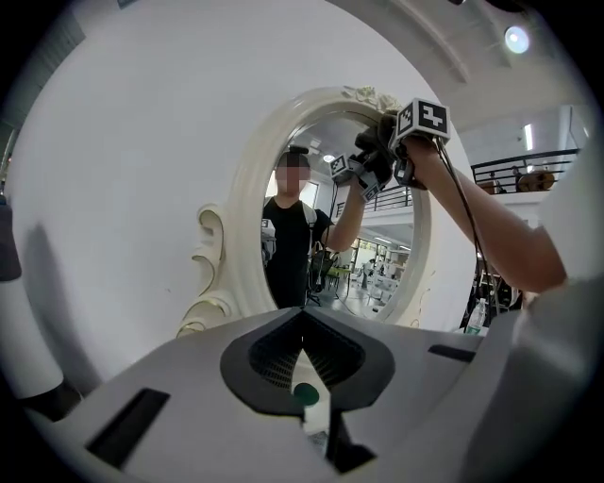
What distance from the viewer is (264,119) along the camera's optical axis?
178mm

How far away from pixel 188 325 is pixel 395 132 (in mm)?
486

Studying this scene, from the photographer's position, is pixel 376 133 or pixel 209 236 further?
pixel 376 133

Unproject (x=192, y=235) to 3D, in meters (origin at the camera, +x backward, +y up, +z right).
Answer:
(-0.186, 0.007, -0.163)

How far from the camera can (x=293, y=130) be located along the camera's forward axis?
0.641 ft

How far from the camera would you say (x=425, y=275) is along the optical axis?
33.1 centimetres

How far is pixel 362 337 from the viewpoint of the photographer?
62 mm

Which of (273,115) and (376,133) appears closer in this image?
(273,115)

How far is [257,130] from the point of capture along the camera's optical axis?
0.175 meters

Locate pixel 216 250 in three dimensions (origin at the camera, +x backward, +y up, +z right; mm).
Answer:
(-178, -14, -115)

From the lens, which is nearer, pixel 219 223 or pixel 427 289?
pixel 219 223

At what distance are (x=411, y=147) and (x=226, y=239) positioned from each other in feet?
1.156

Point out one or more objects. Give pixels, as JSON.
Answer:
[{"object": "mirror", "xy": [367, 244]}]

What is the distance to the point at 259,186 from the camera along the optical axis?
0.183m

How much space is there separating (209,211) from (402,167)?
350mm

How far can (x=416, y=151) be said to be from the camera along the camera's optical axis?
0.196 metres

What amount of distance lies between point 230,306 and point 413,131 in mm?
391

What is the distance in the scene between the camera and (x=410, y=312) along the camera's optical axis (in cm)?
32.8
